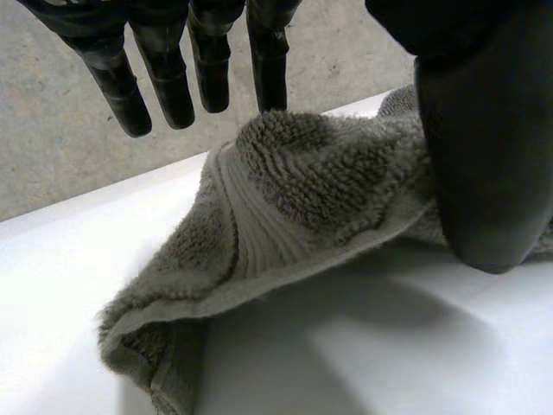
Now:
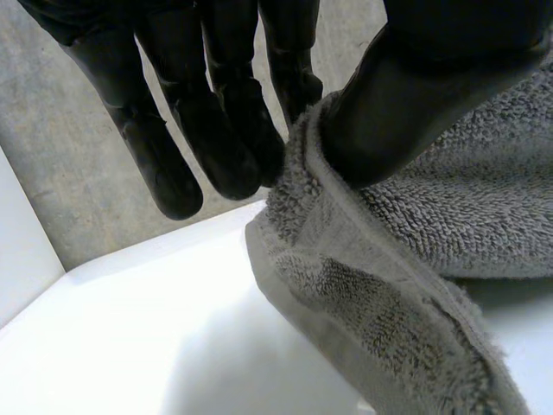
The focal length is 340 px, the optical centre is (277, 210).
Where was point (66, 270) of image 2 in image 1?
out of view
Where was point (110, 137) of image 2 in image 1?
out of view
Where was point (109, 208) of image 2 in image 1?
out of view
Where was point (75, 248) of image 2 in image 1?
out of view
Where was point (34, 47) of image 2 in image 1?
out of view
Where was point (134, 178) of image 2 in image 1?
out of view
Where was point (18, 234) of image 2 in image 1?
out of view
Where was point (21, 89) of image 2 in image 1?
out of view
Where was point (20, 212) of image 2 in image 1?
out of view
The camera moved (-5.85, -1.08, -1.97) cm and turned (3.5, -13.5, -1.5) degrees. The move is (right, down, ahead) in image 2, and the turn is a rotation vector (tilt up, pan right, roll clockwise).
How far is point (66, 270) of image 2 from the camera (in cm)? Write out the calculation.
Same point in image 1: out of view, so can't triangulate
Depth by eye: about 60.5 cm
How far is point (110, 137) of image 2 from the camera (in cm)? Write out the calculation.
Same point in image 1: out of view, so can't triangulate
Depth by eye: about 57.3 cm
